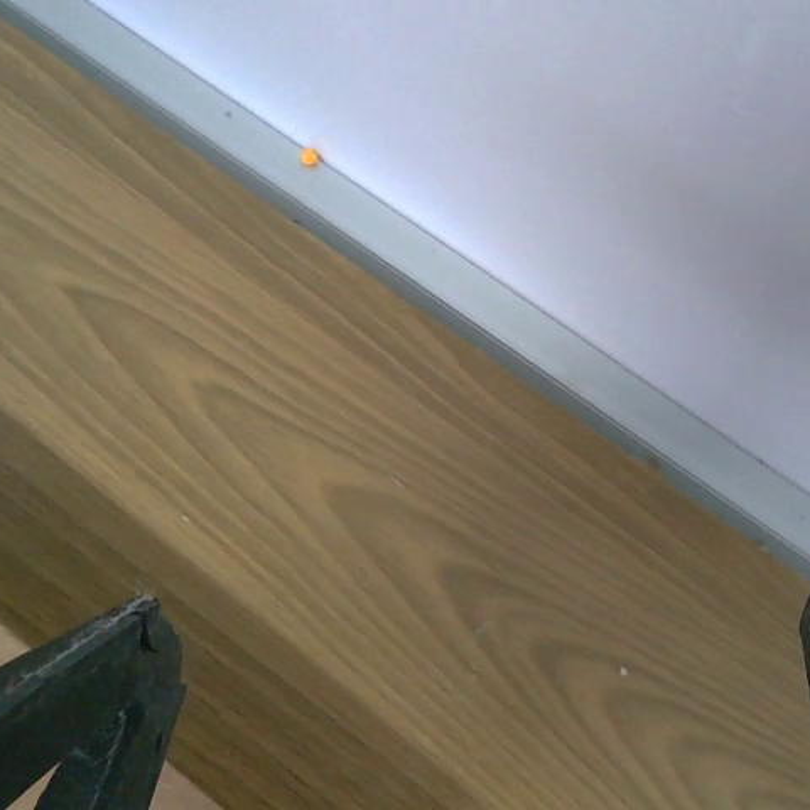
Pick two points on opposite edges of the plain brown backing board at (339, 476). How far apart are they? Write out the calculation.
Physical size ≈ 11.5 cm
Endpoints: (189, 695), (443, 328)
Apparent size = √((443 - 189)² + (695 - 328)²) = 446 px
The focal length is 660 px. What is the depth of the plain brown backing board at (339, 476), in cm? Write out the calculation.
Distance from the camera = focal length × physical size / apparent size = 660 × 11.5 / 446 = 17.0 cm
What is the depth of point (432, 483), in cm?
17.9
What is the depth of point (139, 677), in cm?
8.5
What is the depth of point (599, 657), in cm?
16.9
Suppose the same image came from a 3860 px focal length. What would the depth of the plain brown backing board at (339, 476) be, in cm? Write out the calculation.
Distance from the camera = focal length × physical size / apparent size = 3860 × 11.5 / 446 = 99.5 cm
